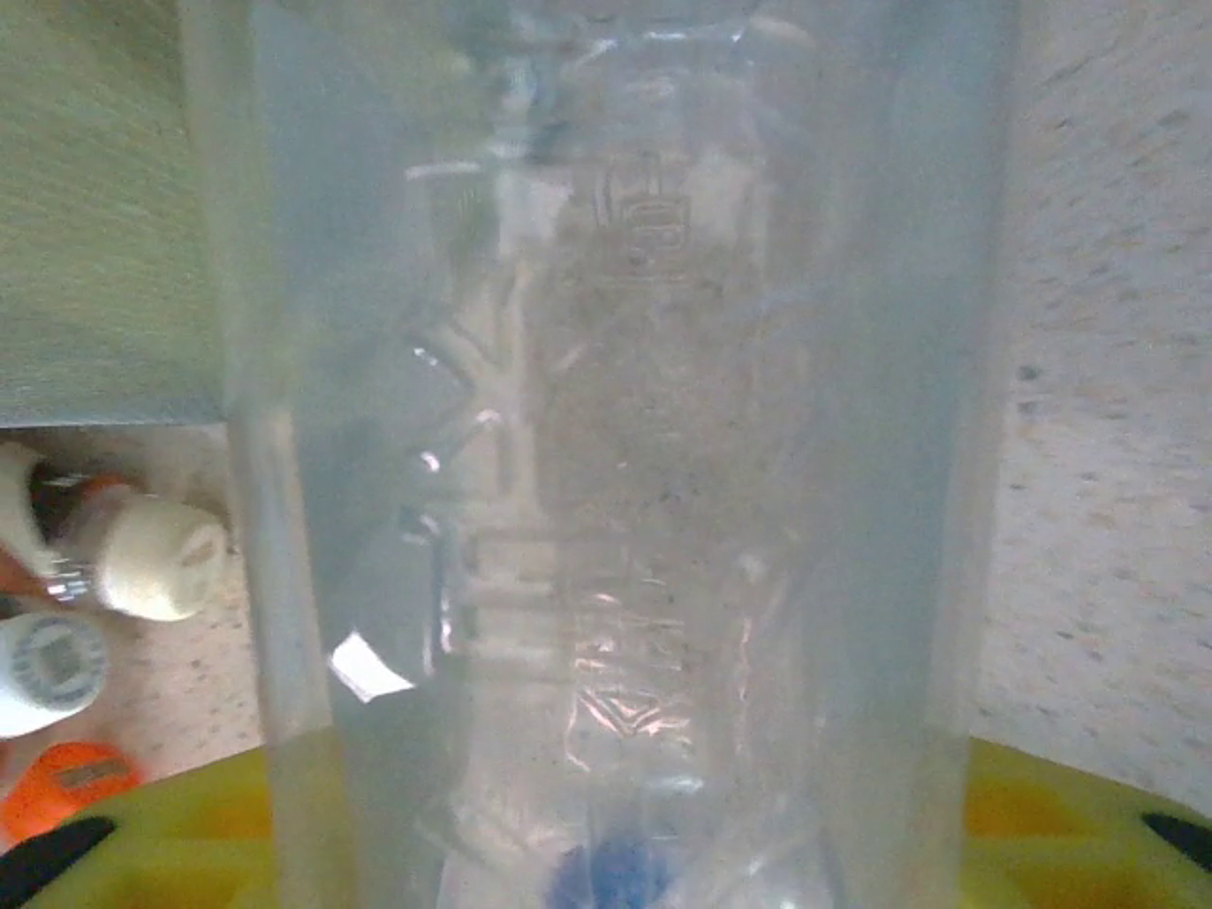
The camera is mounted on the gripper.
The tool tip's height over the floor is 109 mm.
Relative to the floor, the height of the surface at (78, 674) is 29 mm.
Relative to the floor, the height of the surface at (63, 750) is 16 mm.
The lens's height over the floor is 200 mm.
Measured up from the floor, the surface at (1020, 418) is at 0 mm.
